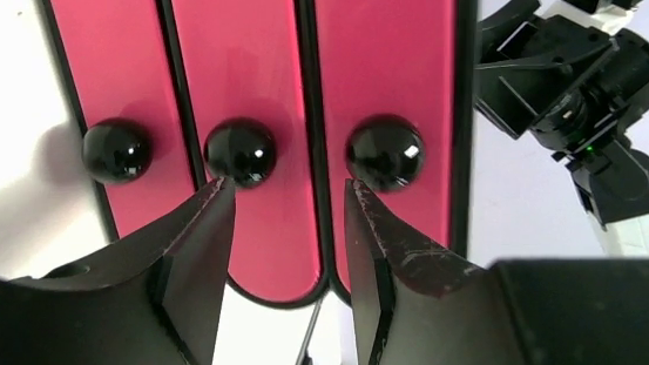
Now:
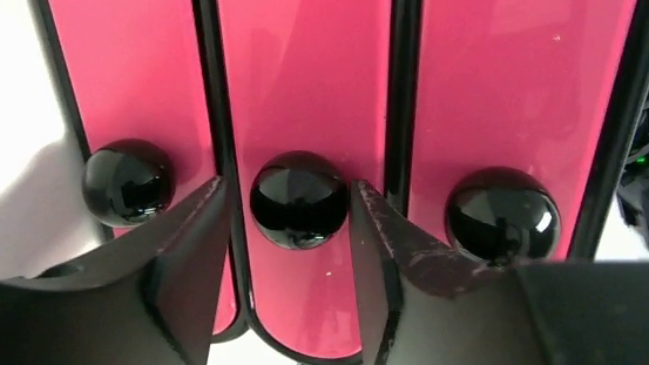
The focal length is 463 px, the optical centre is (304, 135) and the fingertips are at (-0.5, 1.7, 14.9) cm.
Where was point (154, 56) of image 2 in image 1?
[133, 54]
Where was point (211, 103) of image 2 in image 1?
[177, 86]
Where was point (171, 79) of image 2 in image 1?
[147, 72]
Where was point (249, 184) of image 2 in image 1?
[203, 141]
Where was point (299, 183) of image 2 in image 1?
[238, 138]
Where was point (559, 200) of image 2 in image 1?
[423, 133]
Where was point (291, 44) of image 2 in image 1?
[228, 39]
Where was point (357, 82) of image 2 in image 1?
[276, 61]
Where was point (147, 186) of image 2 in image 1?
[131, 151]
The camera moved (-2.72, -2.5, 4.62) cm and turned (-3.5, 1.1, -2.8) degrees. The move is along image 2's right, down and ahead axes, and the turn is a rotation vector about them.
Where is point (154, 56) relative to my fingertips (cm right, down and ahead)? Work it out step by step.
Same point in image 1: (133, 54)
Lens distortion: small
With the camera's turn undone = (133, 54) rotated by (3.5, -1.1, 2.8) degrees = (125, 15)
Shift in y = 15 - 56 = -41 px
Pixels from centre = 15 - 135 = -120 px
Depth = (focal length * move down - pixels from centre * move ahead) / shift = (463 * (-2.5) - (-120) * 4.62) / (-41) = (-1157.5 - (-554.4)) / (-41) = -603.1 / (-41) = 14.7 cm
Right of the camera = (x - centre x) * depth / focal length = (154 - 304) * 14.7 / 463 = -4.8 cm
Down from the camera = (y - centre y) * depth / focal length = (56 - 135) * 14.7 / 463 = -2.5 cm
From the fingertips = (right, down, depth) - fingertips = (-4.8, -2.5, 14.7) - (-0.5, 1.7, 14.9) = (-4.3, -4.2, -0.2) cm
Between the fingers? no
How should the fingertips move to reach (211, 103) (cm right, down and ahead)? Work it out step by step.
Same point in image 1: (177, 86)
Lens distortion: small
With the camera's turn undone = (177, 86) rotated by (3.5, -1.1, 2.8) degrees = (170, 50)
Shift in y = 50 - 103 = -53 px
Pixels from centre = 50 - 135 = -85 px
Depth = (focal length * move down - pixels from centre * move ahead) / shift = (463 * (-2.5) - (-85) * 4.62) / (-53) = (-1157.5 - (-392.7)) / (-53) = -764.8 / (-53) = 14.4 cm
Right of the camera = (x - centre x) * depth / focal length = (211 - 304) * 14.4 / 463 = -2.9 cm
Down from the camera = (y - centre y) * depth / focal length = (103 - 135) * 14.4 / 463 = -1.0 cm
From the fingertips = (right, down, depth) - fingertips = (-2.9, -1.0, 14.4) - (-0.5, 1.7, 14.9) = (-2.4, -2.7, -0.5) cm
Between the fingers? no
